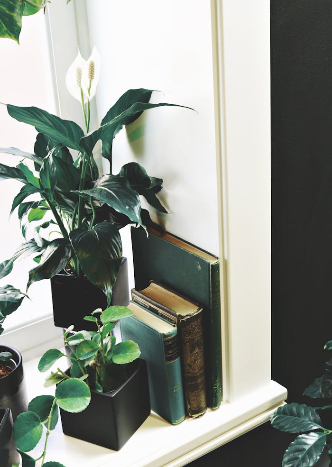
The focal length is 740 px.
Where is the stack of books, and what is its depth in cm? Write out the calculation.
Position in the image: (176, 323)
Edge pixels: (164, 233), (189, 416)
Apparent span = sqrt((189 - 164)**2 + (416 - 233)**2) = 185 px
Real span ~ 28.2 cm
Distance = focal length * real span / apparent span = 740 * 28.2 / 185 = 112.8 cm
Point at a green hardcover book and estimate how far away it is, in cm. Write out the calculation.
Position in the image: (187, 283)
Edge pixels: (152, 229), (219, 404)
Apparent span = sqrt((219 - 152)**2 + (404 - 229)**2) = 187 px
Real span ~ 29.2 cm
Distance = focal length * real span / apparent span = 740 * 29.2 / 187 = 115.6 cm
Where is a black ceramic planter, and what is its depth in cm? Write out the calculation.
Position in the image: (113, 412)
Edge pixels: (78, 438), (148, 385)
Apparent span = sqrt((148 - 78)**2 + (438 - 385)**2) = 88 px
Real span ~ 12.8 cm
Distance = focal length * real span / apparent span = 740 * 12.8 / 88 = 107.6 cm
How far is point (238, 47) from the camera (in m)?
1.030
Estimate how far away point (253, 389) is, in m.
1.210
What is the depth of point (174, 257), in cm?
116.0
